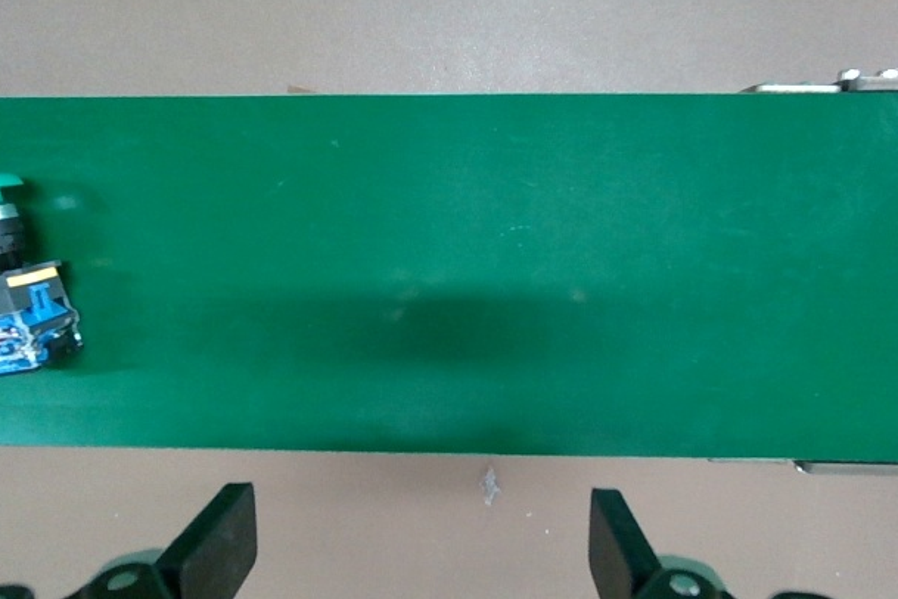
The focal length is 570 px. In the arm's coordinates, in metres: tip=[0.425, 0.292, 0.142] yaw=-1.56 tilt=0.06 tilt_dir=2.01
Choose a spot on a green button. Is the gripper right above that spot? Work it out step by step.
Green button: at (3, 182)
Where the gripper would land: (448, 409)
Gap right in the image: about -0.179 m
Gap up in the image: about 0.097 m
Image right, in the arm's axes = (cos(yaw), sin(yaw)) = (cos(-1.56), sin(-1.56)) = (0.011, -1.000)
Image up, in the arm's axes = (-sin(yaw), cos(yaw)) = (1.000, 0.011)
Move = gap right * image right + gap up * image up = -0.179 * (0.011, -1.000) + 0.097 * (1.000, 0.011) = (0.095, 0.180) m
Target = tip + move = (0.425, 0.292) + (0.095, 0.180) = (0.520, 0.472) m
Distance to move = sqrt(0.095^2 + 0.180^2) = 0.204 m
Lined up (within 0.02 m)? 0.204 >= 0.02, so no
